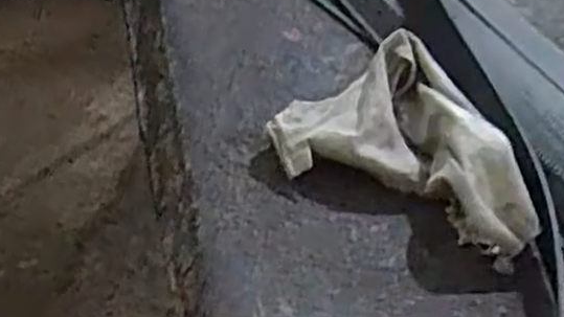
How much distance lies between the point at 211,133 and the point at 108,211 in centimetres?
142.2

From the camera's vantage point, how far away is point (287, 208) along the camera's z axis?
49.8 cm

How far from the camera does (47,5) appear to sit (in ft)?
8.667

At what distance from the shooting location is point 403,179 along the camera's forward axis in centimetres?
49.6

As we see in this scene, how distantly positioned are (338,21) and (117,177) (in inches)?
56.35

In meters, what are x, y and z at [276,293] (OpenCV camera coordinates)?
(-0.003, 0.077, 0.439)

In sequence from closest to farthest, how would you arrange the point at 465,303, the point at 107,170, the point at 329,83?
1. the point at 465,303
2. the point at 329,83
3. the point at 107,170

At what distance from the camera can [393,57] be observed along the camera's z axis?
547 mm

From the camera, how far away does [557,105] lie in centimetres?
54.1

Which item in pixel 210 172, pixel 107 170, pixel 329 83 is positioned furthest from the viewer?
pixel 107 170

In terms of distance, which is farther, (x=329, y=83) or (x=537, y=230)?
(x=329, y=83)

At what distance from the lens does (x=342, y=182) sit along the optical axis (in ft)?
1.653

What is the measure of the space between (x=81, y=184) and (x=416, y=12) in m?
1.605

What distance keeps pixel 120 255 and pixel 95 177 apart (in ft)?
1.049

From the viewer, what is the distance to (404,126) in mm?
519

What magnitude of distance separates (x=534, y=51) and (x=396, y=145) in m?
0.172

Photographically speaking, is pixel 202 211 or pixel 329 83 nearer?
pixel 202 211

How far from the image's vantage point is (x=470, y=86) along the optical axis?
53.3cm

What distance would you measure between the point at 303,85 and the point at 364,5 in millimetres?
113

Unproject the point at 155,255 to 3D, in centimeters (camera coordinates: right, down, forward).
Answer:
(-28.5, 22.0, 176.7)

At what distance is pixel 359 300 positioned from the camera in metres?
0.434

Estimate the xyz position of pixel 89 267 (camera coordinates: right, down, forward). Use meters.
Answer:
(-0.447, 0.254, 1.826)
